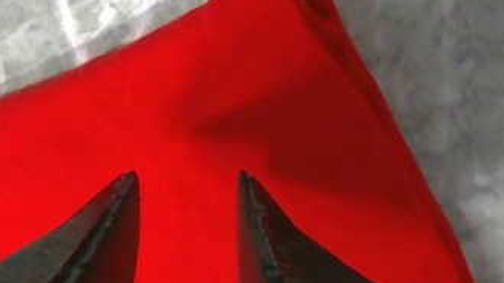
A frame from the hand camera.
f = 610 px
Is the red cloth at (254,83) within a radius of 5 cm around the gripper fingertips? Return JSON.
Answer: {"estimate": true}
